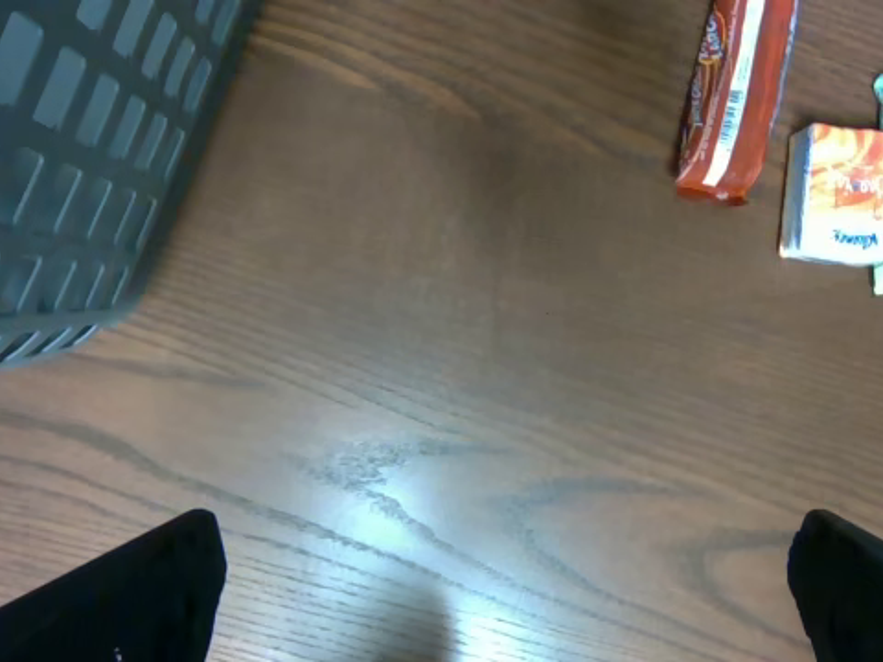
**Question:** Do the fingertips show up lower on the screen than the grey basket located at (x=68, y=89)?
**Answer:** Yes.

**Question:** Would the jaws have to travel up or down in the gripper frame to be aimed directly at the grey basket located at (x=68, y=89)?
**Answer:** You'd move up.

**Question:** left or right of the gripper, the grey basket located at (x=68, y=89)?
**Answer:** The grey basket located at (x=68, y=89)? left.

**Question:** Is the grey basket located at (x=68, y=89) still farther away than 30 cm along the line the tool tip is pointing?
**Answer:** No.

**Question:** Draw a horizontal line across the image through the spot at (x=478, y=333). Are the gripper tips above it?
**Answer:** No.

